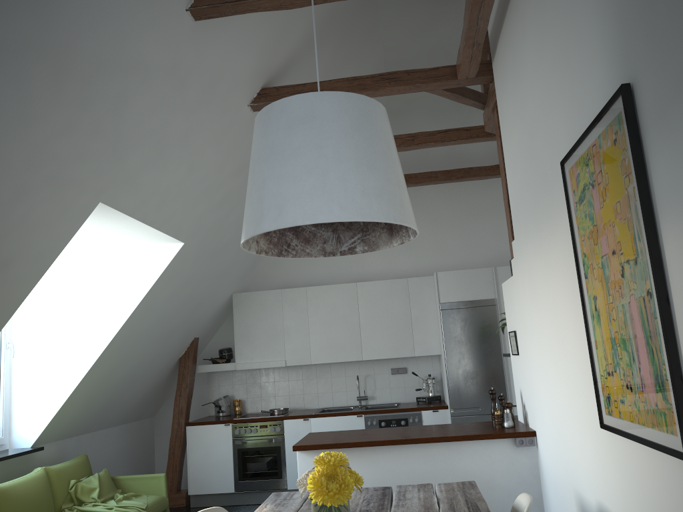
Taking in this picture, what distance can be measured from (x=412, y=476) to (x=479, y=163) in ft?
14.8

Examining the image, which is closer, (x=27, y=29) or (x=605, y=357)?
(x=605, y=357)

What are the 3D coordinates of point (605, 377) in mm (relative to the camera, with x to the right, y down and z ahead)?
(1065, 491, 2388)

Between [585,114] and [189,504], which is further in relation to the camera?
[189,504]

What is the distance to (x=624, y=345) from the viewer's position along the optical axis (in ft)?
7.02

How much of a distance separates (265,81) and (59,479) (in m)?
3.59

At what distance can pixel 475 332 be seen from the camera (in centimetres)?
640

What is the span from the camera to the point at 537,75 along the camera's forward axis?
3093 millimetres

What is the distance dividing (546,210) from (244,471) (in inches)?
186

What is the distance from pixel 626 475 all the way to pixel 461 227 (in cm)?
522

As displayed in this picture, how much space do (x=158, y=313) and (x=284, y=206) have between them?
392cm

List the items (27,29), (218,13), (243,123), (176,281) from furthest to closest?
(176,281) → (243,123) → (218,13) → (27,29)

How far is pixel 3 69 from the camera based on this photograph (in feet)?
8.43

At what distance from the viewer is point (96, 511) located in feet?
15.2

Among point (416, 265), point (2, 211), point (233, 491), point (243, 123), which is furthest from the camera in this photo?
point (416, 265)

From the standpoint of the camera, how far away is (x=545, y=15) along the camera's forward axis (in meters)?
2.85

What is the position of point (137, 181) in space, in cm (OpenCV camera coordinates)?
(-137, -50, 395)

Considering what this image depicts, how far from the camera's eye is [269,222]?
6.76 feet

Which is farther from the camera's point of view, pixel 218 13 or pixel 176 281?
pixel 176 281

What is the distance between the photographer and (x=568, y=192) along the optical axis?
8.64ft

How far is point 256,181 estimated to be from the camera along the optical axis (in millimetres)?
2175

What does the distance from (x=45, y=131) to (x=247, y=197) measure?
4.70 ft

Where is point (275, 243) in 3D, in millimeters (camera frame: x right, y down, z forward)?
(-285, -56, 2564)
